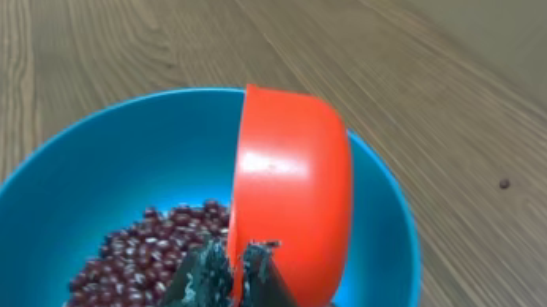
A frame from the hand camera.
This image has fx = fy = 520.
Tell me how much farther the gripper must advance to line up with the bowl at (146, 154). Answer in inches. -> 6.2 in
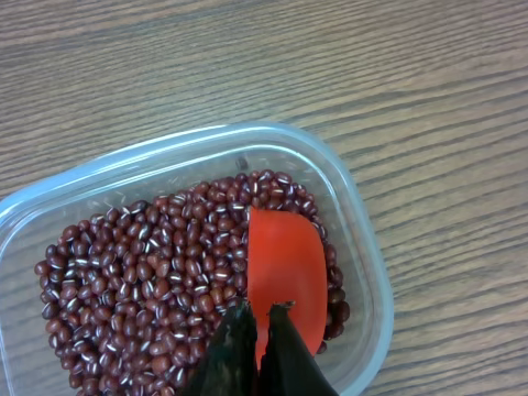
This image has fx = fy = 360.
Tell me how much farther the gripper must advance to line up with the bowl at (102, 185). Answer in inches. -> 2.4 in
